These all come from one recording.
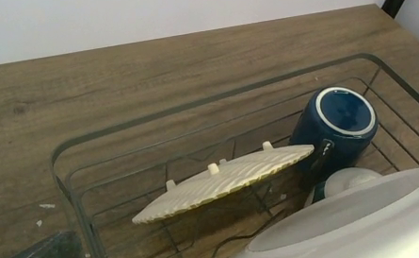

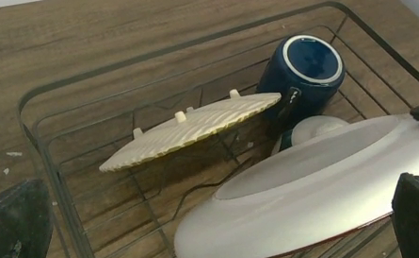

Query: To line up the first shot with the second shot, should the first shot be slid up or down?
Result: up
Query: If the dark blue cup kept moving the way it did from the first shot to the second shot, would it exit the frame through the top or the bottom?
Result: the top
